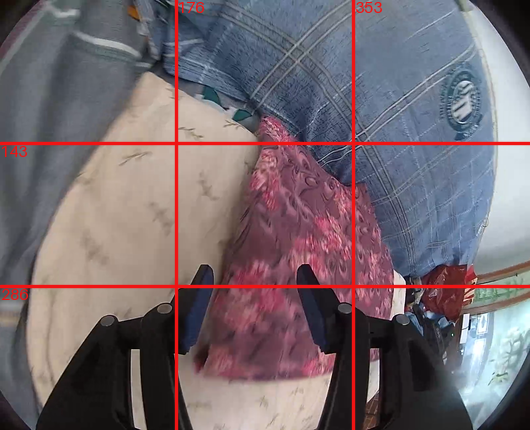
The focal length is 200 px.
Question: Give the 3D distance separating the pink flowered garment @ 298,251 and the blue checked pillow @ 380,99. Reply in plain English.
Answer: Roughly 23.7 cm.

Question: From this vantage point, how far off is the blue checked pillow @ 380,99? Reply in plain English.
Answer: 20.9 cm or so.

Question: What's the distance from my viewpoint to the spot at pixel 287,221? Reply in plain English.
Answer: Around 18.1 cm.

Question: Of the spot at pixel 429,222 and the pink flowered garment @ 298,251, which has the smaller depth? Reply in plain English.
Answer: The pink flowered garment @ 298,251 is nearer.

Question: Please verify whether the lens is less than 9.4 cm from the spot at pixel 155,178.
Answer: no

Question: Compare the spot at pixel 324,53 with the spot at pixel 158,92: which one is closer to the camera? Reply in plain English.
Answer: The spot at pixel 158,92, I think.

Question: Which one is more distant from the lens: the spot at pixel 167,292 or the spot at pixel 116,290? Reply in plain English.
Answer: The spot at pixel 167,292, I'd say.

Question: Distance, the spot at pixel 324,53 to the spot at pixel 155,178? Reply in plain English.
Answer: Straight line: 22.8 cm.

